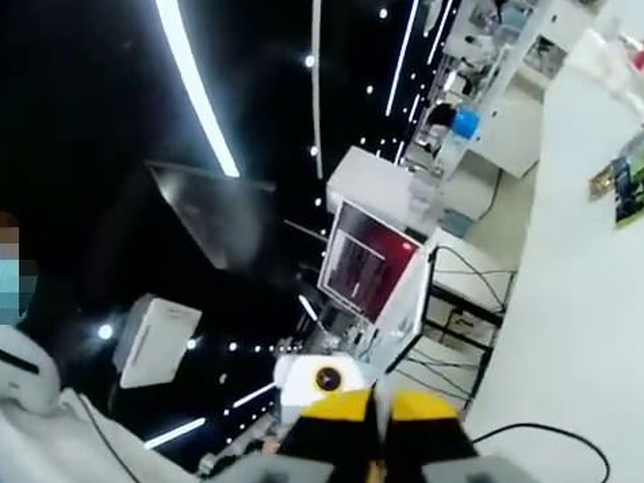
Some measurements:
The scene depth at the spot at pixel column 532, row 112 is 1.9 m.
Looking at the spot at pixel column 349, row 264 and the spot at pixel column 455, row 280, what sits nearer the lens is the spot at pixel column 349, row 264.
The range from the camera to the spot at pixel column 428, row 276 is 0.5 m.
The camera sees the spot at pixel column 467, row 184 at a depth of 3.3 m.
